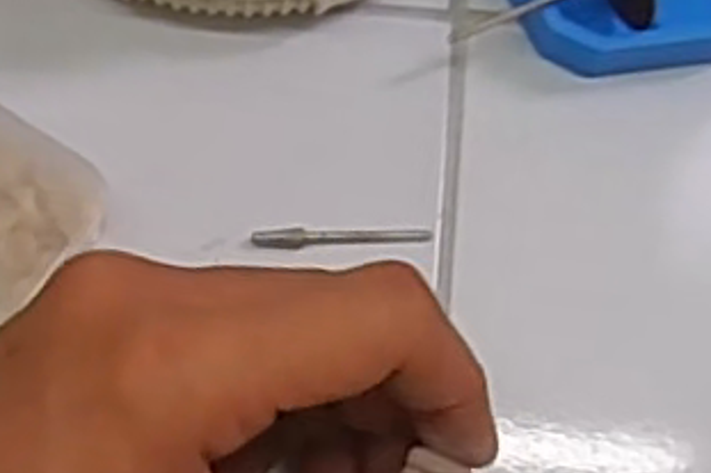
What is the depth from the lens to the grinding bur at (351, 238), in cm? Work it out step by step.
Edge pixels: (247, 239), (433, 239)
Actual size parallel to the image plane ≈ 4.5 cm
Size in pixels = 433 − 247 = 186 px
Focal length ≈ 1270 px
Distance = focal length × actual size / size in pixels = 1270 × 4.5 / 186 = 30.7 cm
